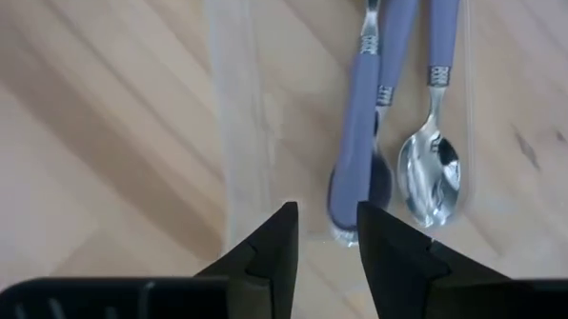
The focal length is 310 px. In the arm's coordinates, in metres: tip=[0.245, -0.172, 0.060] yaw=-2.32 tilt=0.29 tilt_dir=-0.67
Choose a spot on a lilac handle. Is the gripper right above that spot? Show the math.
Lilac handle: at (350, 182)
Where the gripper would land: (324, 183)
Offset right in the picture ≈ 0.014 m
Offset up in the picture ≈ 0.002 m
Picture right, in the arm's axes = (cos(yaw), sin(yaw)) = (cos(-2.32), sin(-2.32)) = (-0.681, -0.732)
Picture up, in the arm's axes = (-sin(yaw), cos(yaw)) = (0.732, -0.681)
Move = offset right · picture right + offset up · picture up = 0.014 · (-0.681, -0.732) + 0.002 · (0.732, -0.681) = (-0.008, -0.012) m
Goal = tip + move = (0.245, -0.172) + (-0.008, -0.012) = (0.237, -0.184) m
Length of the move = √((-0.008)² + (-0.012)²) = 0.014 m
Lined up (within 0.02 m)? 0.014 < 0.02, so yes
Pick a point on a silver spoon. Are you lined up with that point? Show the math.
Silver spoon: at (429, 161)
Where the gripper would land: (324, 183)
Offset right in the picture ≈ 0.061 m
Offset up in the picture ≈ 0.013 m
Picture right, in the arm's axes = (cos(yaw), sin(yaw)) = (cos(-2.32), sin(-2.32)) = (-0.681, -0.732)
Picture up, in the arm's axes = (-sin(yaw), cos(yaw)) = (0.732, -0.681)
Move = offset right · picture right + offset up · picture up = 0.061 · (-0.681, -0.732) + 0.013 · (0.732, -0.681) = (-0.032, -0.054) m
Goal = tip + move = (0.245, -0.172) + (-0.032, -0.054) = (0.213, -0.226) m
Length of the move = √((-0.032)² + (-0.054)²) = 0.063 m
Lined up (within 0.02 m)? 0.063 ≥ 0.02, so no
